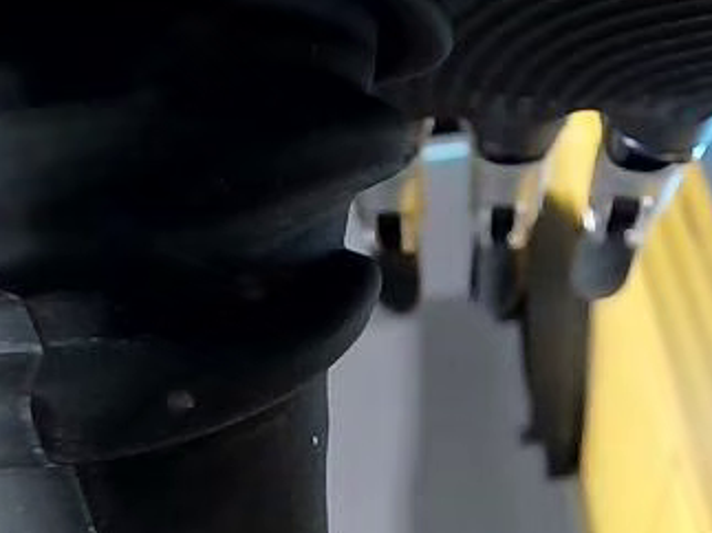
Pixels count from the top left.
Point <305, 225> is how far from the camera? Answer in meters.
The depth is 0.062 m.
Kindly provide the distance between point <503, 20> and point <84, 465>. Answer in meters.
It comes to 0.072 m.
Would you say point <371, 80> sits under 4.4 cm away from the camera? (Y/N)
N
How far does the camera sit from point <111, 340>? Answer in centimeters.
Point <111, 340> sits about 5.8 cm away.
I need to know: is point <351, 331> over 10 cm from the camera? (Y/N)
N
